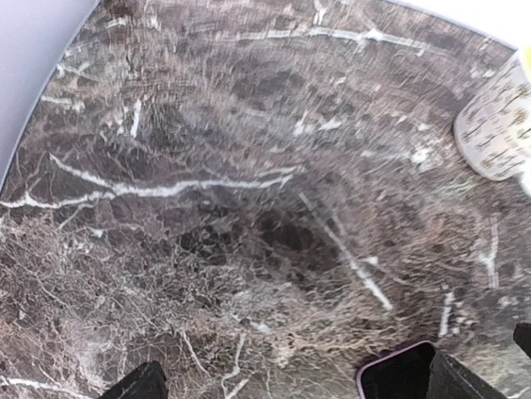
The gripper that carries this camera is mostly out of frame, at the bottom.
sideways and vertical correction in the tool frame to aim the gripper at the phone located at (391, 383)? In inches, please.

3 inches right and 5 inches down

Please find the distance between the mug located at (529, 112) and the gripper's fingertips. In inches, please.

10 inches

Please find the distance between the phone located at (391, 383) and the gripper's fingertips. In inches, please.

7 inches

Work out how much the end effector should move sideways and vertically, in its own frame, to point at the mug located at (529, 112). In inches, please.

7 inches right and 3 inches up

